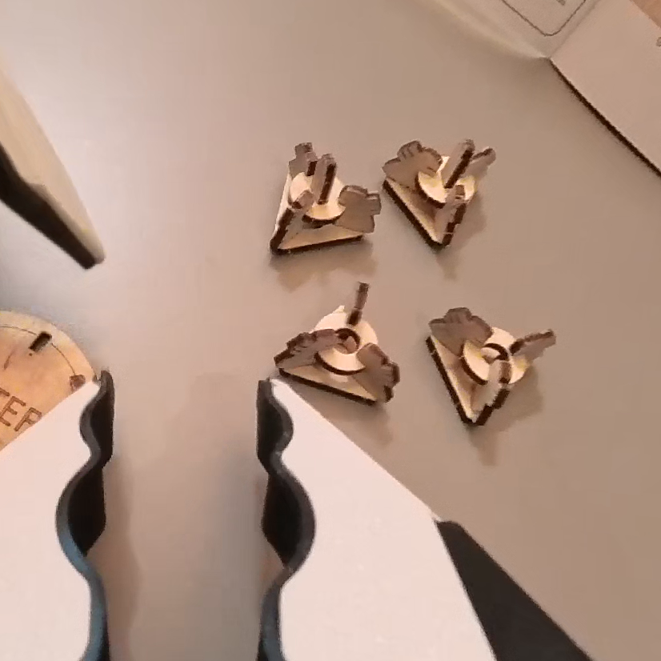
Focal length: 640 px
The distance separating the surface at <69, 468> and the surface at <72, 200> is roughly 0.07 m.
The distance separating the surface at <529, 14> and the surface at <190, 354> is roughly 0.18 m.
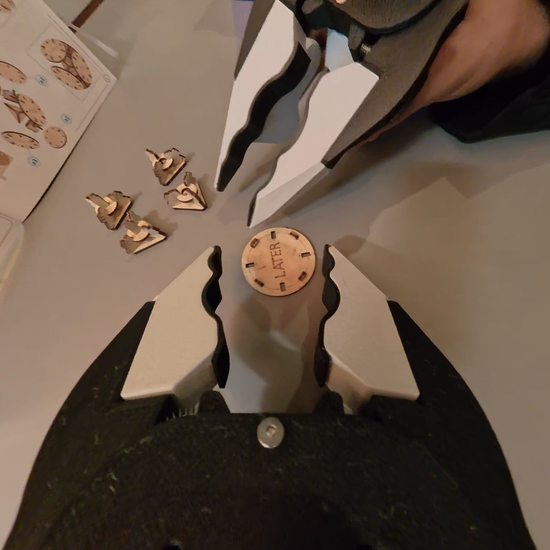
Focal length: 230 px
The distance separating the surface at <264, 402> and the surface at <234, 232> is roughly 0.12 m.
The distance separating the surface at <146, 139> and the surface at <520, 440> is roughly 0.35 m.
